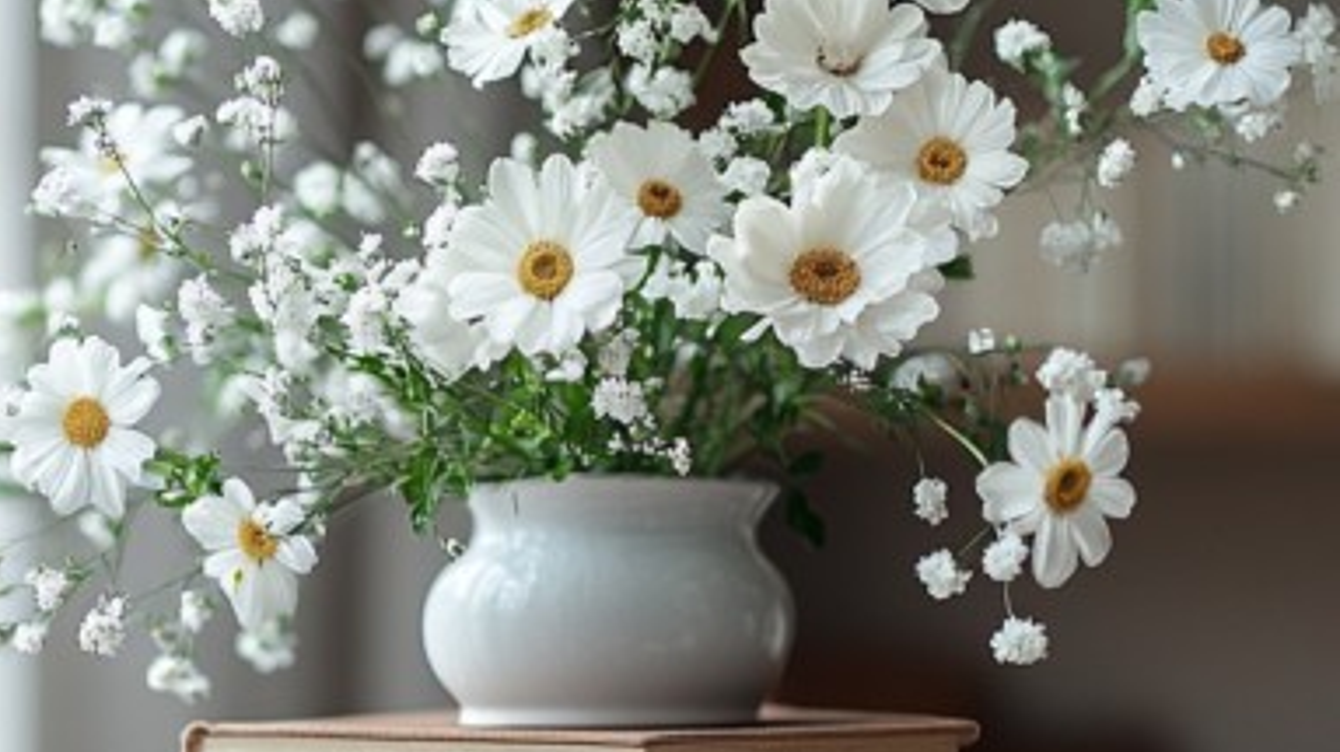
The real-world distance between pixel 470,386 and the white ceramic vase @ 610,603 is approximately 6.1 cm.
From where the picture was taken, the white ceramic vase @ 610,603 is about 107.9 cm away.
In this image, the depth of pixel 593,519 is roughly 108.5 cm.
